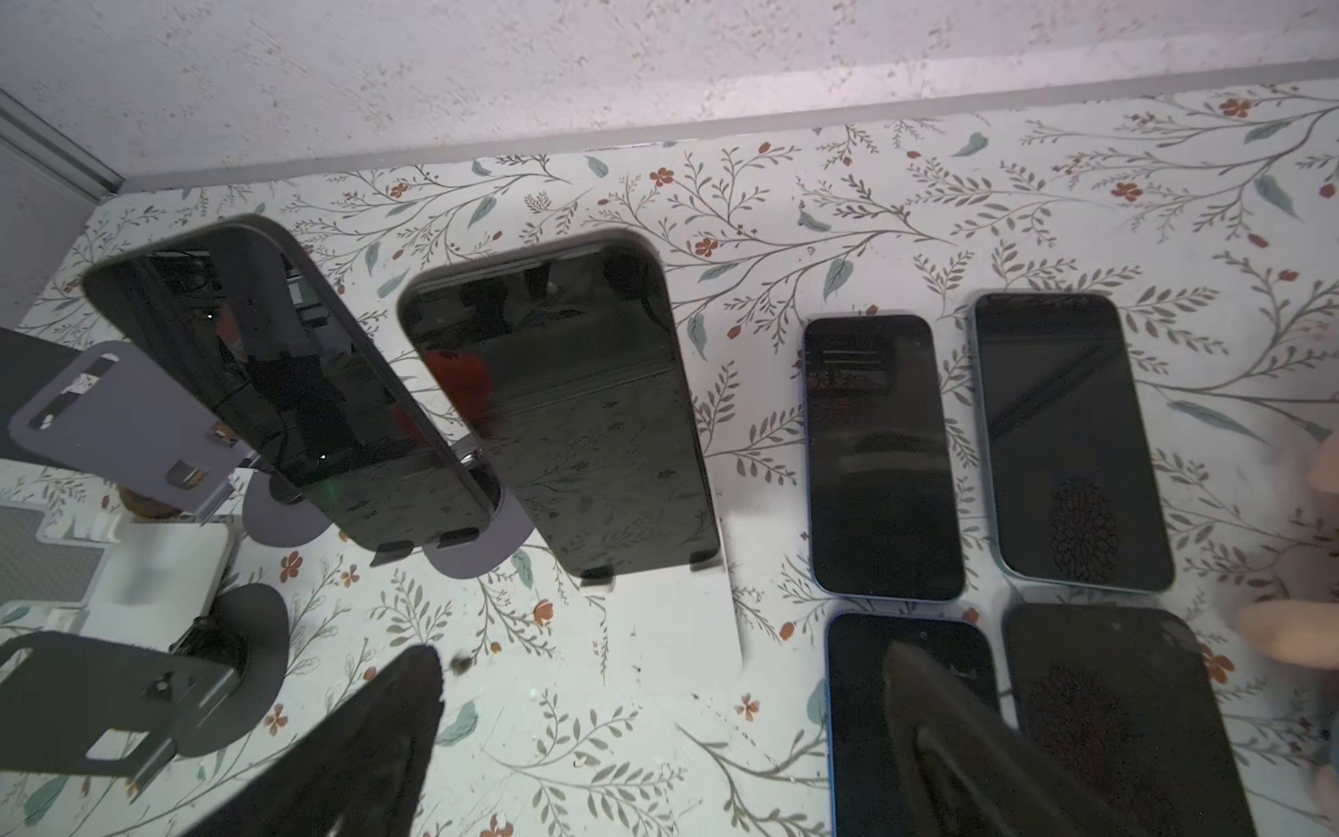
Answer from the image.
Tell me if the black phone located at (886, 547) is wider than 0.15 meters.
No
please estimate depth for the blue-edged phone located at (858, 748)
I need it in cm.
20.4 centimeters
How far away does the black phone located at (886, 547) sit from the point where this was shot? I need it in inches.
9.2 inches
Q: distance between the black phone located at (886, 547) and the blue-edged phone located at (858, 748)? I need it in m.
0.083 meters
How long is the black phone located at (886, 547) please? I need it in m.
0.145 meters
